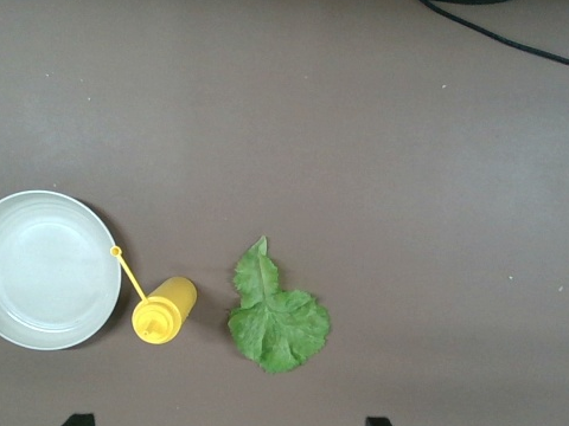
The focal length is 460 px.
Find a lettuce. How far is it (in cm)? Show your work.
Position in the image: (277, 318)
Endpoints: (234, 272), (307, 359)
Size in pixels = √((307 − 234)² + (359 − 272)²) = 114 px
Real size ≈ 14.1 cm
Distance = focal length × real size / size in pixels = 460 × 14.1 / 114 = 56.9 cm
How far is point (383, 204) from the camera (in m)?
0.56
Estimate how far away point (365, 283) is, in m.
0.57
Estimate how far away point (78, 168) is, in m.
0.56
